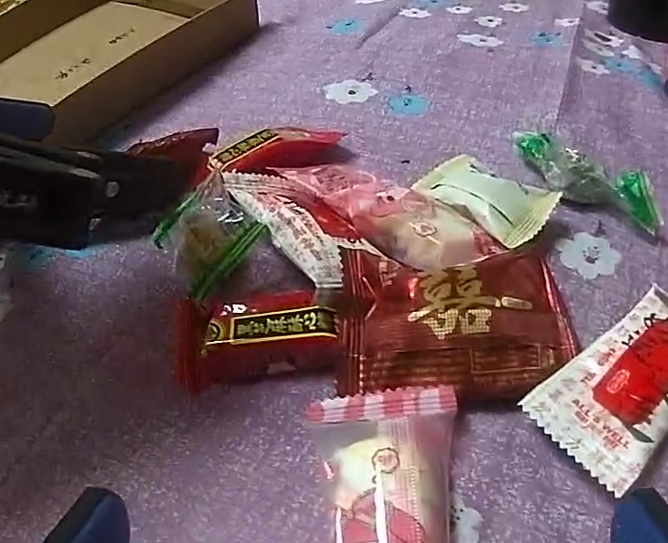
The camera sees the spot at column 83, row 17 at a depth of 42.6 cm.
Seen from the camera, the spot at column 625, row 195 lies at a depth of 20.0 cm.
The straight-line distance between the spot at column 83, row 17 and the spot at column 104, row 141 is 21.8 cm.
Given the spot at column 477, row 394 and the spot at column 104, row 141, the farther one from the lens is the spot at column 104, row 141.
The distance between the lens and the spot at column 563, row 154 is 21.1 cm.
